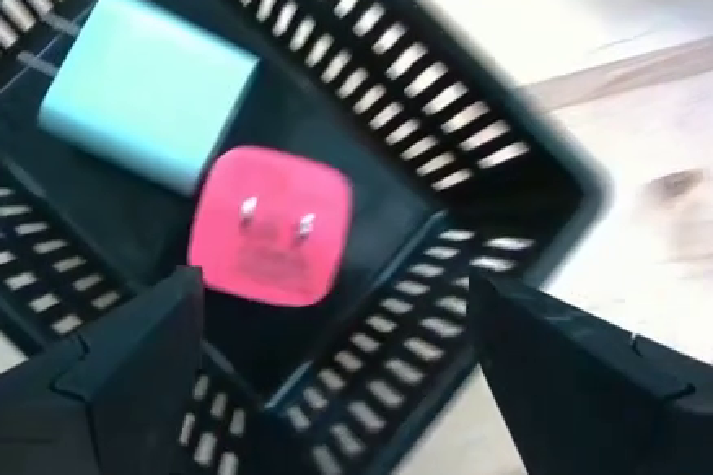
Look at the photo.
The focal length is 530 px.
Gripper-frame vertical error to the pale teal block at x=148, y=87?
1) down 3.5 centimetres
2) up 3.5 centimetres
2
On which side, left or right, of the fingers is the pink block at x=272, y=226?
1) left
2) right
1
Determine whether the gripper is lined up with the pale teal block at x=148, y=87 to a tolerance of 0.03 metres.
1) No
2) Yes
1
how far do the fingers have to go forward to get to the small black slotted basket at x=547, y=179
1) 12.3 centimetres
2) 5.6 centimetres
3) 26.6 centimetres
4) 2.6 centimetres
4
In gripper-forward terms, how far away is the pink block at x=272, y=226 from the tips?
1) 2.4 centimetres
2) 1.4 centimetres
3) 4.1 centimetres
1
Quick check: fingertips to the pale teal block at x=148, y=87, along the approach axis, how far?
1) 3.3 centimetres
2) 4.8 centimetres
2
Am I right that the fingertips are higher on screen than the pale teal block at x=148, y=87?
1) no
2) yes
1
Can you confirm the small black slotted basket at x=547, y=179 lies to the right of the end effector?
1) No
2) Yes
2
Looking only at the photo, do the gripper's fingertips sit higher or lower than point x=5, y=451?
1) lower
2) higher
2
